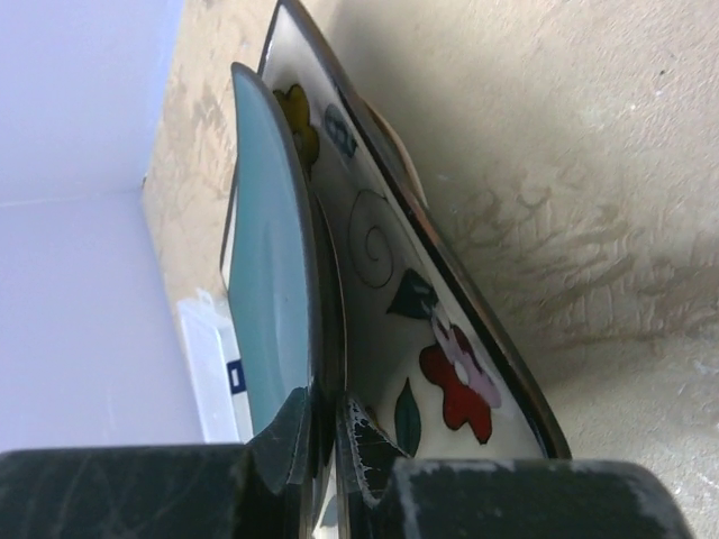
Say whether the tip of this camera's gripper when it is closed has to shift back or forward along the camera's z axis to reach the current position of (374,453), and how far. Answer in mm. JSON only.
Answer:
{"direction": "back", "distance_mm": 58}

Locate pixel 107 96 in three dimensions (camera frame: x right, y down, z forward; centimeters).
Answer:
(-28.4, -19.6, 53.2)

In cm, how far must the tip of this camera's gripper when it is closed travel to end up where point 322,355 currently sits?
2.3

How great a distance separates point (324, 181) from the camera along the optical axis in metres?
0.211

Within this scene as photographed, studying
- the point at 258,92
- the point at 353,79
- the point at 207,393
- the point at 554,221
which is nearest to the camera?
the point at 554,221

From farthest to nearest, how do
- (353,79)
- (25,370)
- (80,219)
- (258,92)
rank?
(80,219)
(25,370)
(353,79)
(258,92)

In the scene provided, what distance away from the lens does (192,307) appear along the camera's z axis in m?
0.439

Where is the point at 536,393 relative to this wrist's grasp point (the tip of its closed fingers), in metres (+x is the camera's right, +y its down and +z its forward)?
(0.056, -0.006, -0.017)

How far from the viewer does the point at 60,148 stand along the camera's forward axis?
0.604m

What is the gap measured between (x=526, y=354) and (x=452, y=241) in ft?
0.172

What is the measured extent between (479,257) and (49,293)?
722 millimetres

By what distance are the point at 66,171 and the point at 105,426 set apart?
1.224 feet

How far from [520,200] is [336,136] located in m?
0.073

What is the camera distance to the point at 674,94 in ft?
0.412

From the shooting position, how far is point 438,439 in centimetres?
17.0

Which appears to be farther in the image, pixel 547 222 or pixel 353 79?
pixel 353 79

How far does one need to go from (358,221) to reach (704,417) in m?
0.125

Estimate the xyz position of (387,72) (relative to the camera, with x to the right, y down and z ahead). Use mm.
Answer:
(12, -86, 214)

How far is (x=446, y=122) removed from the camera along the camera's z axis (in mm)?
191

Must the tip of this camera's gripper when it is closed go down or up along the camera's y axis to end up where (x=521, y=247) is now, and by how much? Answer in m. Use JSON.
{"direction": "up", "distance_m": 0.046}

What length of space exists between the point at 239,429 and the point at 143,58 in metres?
0.383

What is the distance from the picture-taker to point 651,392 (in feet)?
0.479

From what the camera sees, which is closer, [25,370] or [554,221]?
[554,221]

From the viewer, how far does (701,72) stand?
12.0 cm

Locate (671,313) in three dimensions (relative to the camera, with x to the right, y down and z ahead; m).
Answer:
(0.085, 0.012, 0.137)

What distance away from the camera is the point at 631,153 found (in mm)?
137

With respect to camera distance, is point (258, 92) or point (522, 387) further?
point (258, 92)
